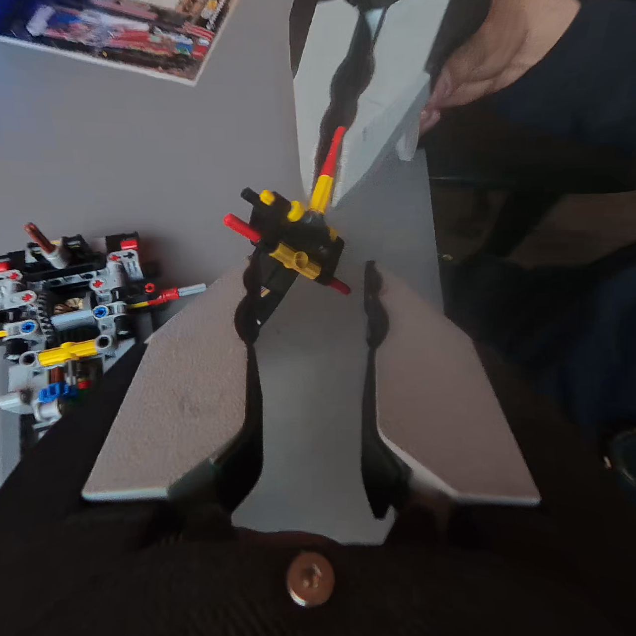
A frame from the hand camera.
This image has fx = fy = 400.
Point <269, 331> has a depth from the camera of 23.2 centimetres.
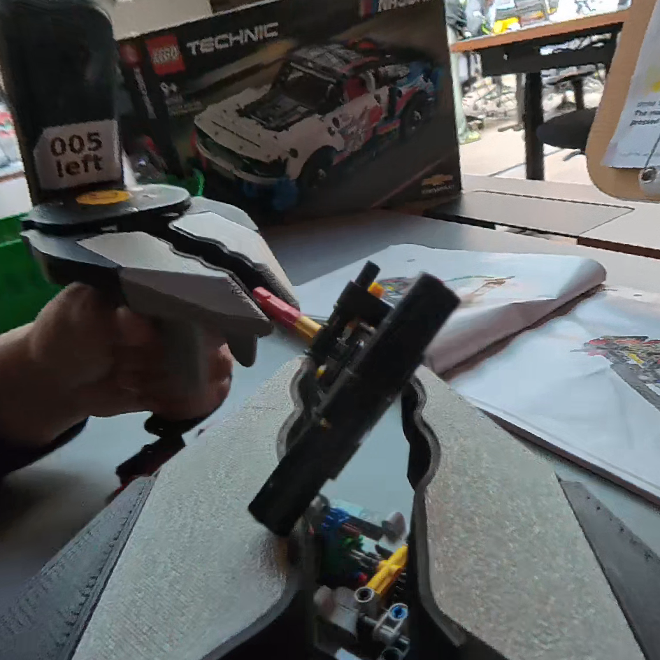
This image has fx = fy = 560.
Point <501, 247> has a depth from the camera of 59.2 centimetres.
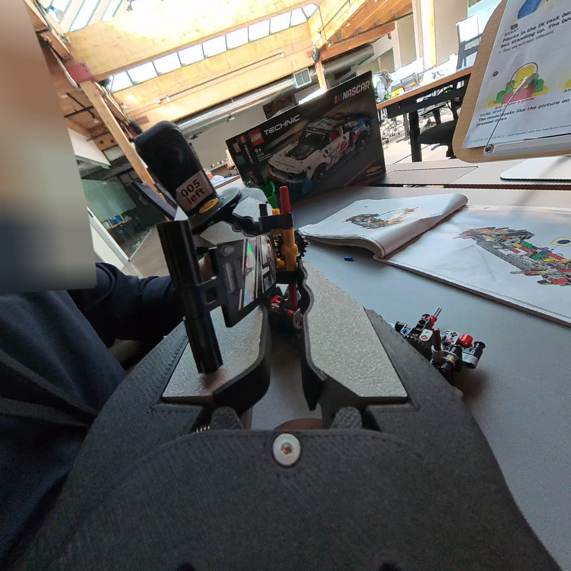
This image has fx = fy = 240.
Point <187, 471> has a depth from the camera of 4.6 centimetres.
